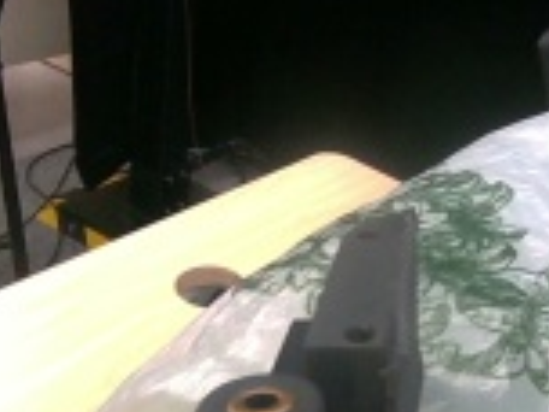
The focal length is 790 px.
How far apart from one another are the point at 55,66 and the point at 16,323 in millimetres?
1580

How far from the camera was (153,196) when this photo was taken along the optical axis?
1814mm

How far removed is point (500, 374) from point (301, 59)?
1.567 meters

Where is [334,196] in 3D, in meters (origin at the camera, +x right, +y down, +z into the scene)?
(0.056, -0.008, 0.712)

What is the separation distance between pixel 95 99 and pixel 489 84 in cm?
77.3

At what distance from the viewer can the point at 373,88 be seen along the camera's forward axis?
60.65 inches

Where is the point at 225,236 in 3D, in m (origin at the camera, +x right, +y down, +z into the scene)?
(-0.034, 0.024, 0.635)

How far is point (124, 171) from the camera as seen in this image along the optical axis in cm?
181.6

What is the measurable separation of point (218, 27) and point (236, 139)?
0.248m

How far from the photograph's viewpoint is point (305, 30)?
5.263 feet

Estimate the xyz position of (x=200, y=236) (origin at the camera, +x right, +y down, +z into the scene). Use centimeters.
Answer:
(-5.3, 2.4, 63.1)

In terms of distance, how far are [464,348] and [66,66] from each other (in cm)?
202.7

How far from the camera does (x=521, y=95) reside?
133.2 cm

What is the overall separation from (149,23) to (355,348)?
63.42 inches

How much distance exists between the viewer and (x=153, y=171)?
5.866 feet

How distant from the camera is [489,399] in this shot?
0.318 feet

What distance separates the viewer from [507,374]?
3.90 inches

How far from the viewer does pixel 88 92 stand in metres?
1.632
